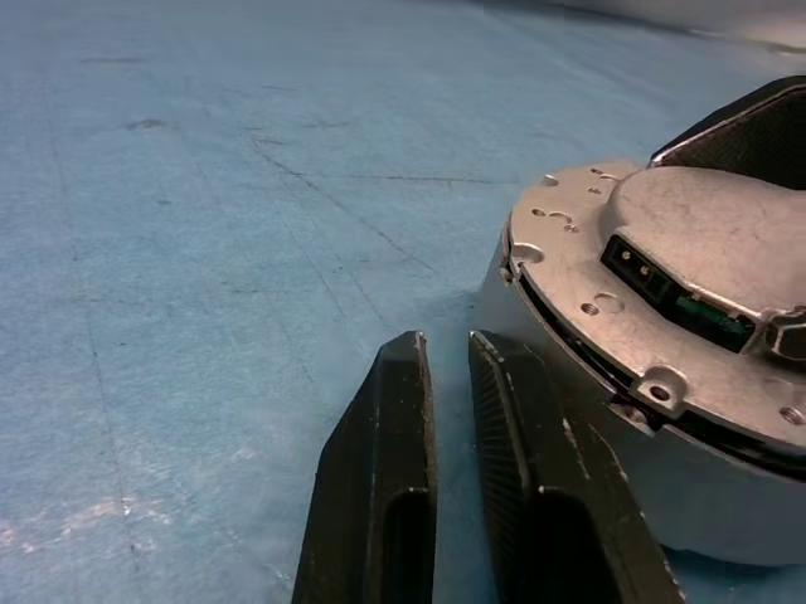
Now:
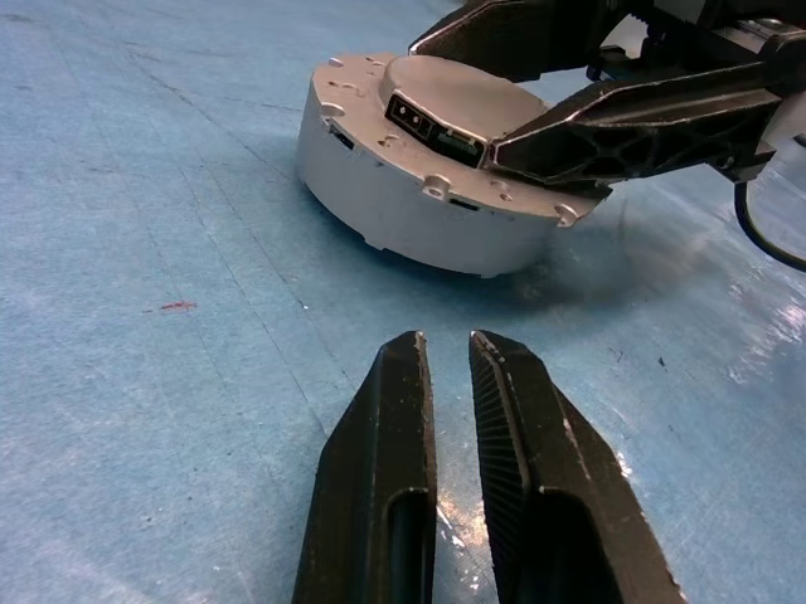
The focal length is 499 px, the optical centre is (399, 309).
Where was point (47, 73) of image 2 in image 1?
[182, 181]
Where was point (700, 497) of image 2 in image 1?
out of view
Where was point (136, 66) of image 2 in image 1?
[260, 154]
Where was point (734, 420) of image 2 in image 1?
out of view
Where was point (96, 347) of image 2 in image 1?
[270, 535]
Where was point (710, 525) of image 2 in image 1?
out of view
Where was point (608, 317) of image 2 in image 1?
out of view
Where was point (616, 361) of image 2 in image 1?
out of view
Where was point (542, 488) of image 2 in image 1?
on the gripper
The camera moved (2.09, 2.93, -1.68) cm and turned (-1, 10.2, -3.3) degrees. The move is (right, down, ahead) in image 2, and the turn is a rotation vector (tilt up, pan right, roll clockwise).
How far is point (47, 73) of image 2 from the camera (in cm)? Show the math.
In image 1: (182, 181)
Lens distortion: small
With the camera's turn undone = (182, 181) rotated by (1, -10.2, 3.3) degrees = (74, 142)
Parallax in y = 142 − 73 = 69 px
Pixels from centre = 142 − 309 = -167 px
Depth = (focal length × move down − pixels from centre × move ahead) ÷ parallax = (499 × 2.93 − (-167) × (-1.68)) ÷ 69 = (1462.07 − 280.56) ÷ 69 = 1181.51 ÷ 69 = 17.1 cm
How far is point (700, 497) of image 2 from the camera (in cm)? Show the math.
In image 1: out of view, so can't triangulate
Depth ≈ 12.8 cm
